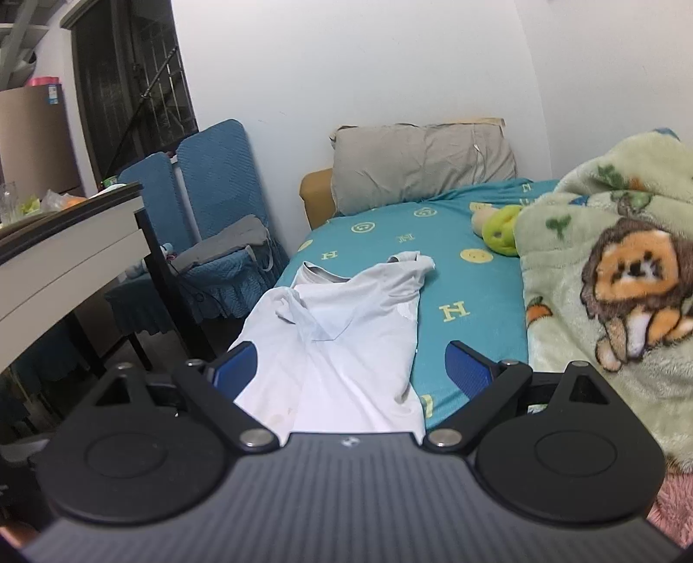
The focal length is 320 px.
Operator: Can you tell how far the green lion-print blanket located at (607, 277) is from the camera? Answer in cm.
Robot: 27.6 cm or so.
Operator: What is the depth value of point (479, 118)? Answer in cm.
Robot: About 110.2 cm.
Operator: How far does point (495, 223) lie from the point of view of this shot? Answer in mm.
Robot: Close to 631 mm.
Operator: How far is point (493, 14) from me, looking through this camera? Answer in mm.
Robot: 958 mm.
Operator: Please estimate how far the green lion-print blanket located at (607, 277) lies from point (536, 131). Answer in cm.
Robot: approx 118.4 cm
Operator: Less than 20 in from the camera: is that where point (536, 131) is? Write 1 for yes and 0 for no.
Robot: 0
